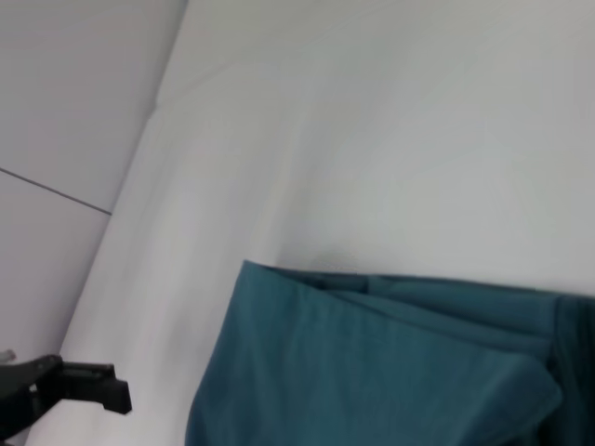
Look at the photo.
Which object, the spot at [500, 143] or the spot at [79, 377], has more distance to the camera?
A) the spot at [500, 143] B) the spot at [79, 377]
B
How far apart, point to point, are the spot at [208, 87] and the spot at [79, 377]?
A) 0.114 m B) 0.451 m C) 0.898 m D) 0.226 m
B
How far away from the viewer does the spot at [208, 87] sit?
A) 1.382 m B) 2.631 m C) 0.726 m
C
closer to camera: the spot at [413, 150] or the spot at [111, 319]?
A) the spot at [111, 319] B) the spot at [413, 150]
B
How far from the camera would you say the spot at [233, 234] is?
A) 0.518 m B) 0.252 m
A
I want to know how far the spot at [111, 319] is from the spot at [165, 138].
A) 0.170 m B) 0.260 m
B
